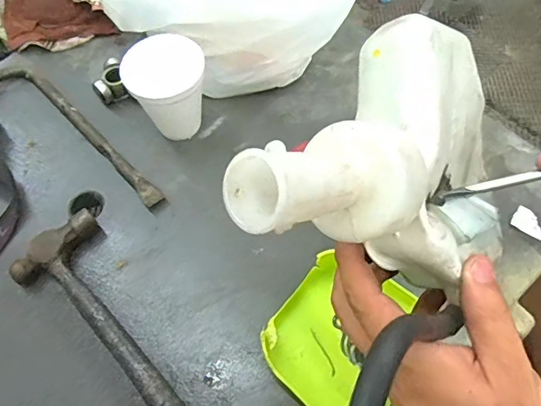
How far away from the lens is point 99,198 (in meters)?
0.484

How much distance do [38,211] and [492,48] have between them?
1438 mm

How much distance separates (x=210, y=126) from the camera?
0.522 m

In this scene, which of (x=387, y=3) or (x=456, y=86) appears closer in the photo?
(x=456, y=86)

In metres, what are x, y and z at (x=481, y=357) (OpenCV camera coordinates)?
(0.108, 0.079, 0.251)

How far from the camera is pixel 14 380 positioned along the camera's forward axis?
0.405 m

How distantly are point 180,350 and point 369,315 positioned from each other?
0.217 meters

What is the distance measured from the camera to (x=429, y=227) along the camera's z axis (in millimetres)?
247

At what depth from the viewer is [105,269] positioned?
44.1 cm

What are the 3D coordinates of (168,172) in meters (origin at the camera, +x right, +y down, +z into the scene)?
(-0.107, -0.032, 0.491)

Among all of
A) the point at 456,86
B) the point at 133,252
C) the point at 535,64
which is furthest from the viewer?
the point at 535,64

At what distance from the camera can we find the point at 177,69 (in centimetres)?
44.0

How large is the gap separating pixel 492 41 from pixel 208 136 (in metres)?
1.308

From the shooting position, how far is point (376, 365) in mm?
202

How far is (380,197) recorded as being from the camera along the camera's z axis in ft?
0.708

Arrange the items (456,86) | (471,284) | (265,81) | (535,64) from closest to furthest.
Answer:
(471,284) → (456,86) → (265,81) → (535,64)

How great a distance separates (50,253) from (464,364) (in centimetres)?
34.9

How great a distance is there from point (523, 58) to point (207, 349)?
1421 mm

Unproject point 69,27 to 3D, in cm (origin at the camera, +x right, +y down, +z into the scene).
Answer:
(-25.8, -22.6, 58.4)

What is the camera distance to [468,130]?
31.3cm

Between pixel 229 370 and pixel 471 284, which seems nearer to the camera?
pixel 471 284

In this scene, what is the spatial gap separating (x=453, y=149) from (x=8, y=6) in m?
0.593

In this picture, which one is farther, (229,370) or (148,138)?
(148,138)
